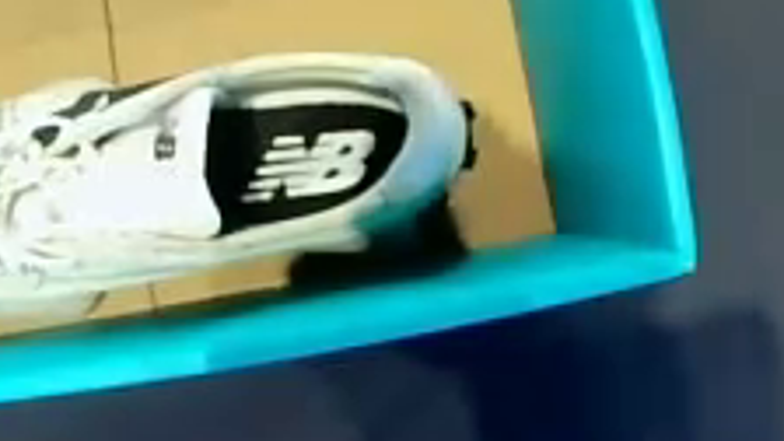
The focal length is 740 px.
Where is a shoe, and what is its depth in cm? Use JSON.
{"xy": [50, 197], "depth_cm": 27.1}
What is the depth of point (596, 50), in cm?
27.6
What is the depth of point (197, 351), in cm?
23.0
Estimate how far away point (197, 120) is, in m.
0.253
